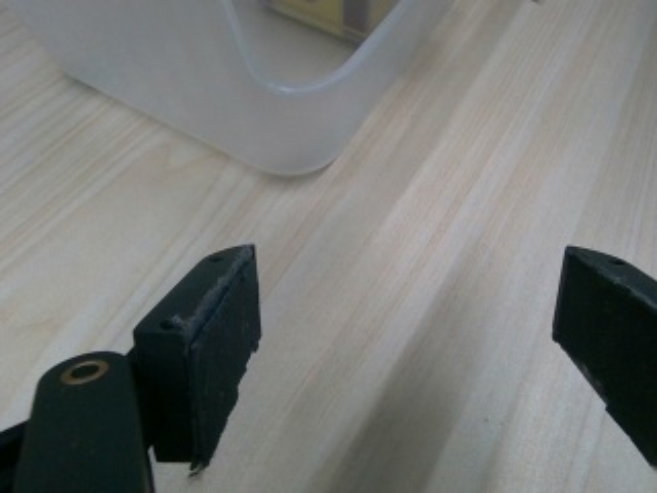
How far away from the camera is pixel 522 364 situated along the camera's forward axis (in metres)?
0.136

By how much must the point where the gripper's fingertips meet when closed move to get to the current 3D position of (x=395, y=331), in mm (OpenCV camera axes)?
(2, 20, 31)

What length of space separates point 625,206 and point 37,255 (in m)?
0.213

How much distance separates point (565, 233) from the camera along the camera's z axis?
6.21 inches

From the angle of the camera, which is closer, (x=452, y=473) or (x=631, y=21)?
(x=452, y=473)

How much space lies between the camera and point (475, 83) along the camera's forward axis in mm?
194

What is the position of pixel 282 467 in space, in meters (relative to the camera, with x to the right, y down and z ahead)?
(-0.013, 0.062, 0.126)

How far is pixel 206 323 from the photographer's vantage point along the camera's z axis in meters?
0.072

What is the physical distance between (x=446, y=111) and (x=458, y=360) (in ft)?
0.346

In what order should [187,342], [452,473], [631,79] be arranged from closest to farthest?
[187,342], [452,473], [631,79]

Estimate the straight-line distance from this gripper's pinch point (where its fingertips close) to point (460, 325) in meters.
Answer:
0.043

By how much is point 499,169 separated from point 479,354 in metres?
0.076

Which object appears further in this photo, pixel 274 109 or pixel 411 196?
pixel 411 196

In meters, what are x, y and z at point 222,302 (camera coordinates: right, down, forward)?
(-0.018, 0.010, 0.078)

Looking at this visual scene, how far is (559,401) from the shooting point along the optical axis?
131 mm

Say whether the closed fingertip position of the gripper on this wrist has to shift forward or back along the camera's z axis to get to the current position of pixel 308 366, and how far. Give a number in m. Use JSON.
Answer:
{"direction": "forward", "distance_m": 0.027}

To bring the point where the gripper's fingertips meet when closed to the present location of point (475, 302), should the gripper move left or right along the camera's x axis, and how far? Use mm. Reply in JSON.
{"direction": "right", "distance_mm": 29}

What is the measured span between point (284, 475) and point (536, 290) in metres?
0.100

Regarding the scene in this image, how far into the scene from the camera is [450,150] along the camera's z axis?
0.176 metres

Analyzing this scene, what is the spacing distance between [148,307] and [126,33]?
8.2cm

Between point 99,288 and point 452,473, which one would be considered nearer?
point 452,473

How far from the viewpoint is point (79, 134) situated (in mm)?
182

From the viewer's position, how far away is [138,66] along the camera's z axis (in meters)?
0.147

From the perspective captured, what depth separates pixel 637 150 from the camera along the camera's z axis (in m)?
0.175

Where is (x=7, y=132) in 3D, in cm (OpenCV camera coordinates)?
(-12.3, -4.4, 18.2)

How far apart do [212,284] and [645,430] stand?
0.074 m

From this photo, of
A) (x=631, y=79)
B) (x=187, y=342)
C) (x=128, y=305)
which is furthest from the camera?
(x=631, y=79)
